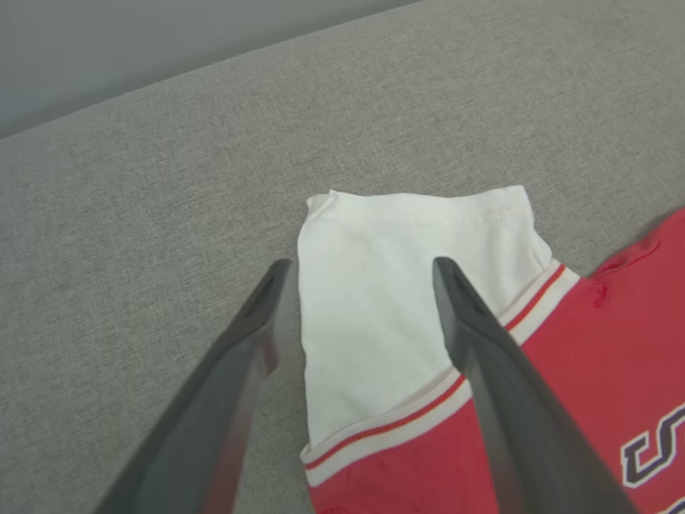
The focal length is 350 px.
The distance from the camera to the spot at (658,106) exceeds that to the spot at (38,309) by 6 cm.
Of the pair the spot at (382,298) and the spot at (329,86), the one farther out is the spot at (329,86).
Judging by eye, the spot at (158,37) is 38 cm from the camera.
The range from the camera to the spot at (559,311) is 18 cm.
The distance of the spot at (38,309) from the spot at (329,86) is about 20 cm.
Measured point to point, the spot at (559,311) and the spot at (62,248) are 26 cm apart.
